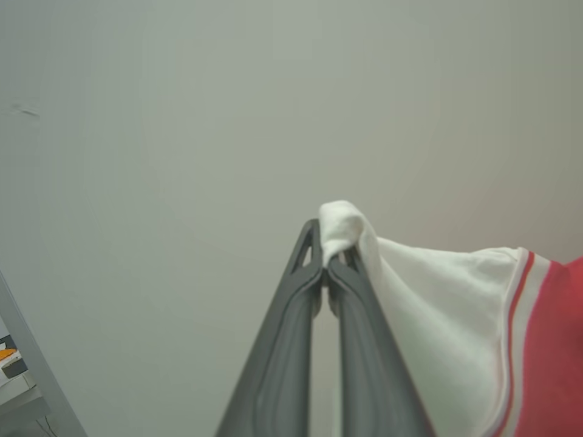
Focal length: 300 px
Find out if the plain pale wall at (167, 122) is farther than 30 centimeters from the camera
yep
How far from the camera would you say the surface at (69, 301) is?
39.5 centimeters
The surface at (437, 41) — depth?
31.0 centimeters
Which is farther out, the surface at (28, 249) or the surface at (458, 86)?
the surface at (28, 249)
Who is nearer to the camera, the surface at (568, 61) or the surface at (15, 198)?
the surface at (568, 61)
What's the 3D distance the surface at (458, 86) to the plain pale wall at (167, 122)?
33.8 centimeters
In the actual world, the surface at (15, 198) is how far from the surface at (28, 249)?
7.1 centimeters
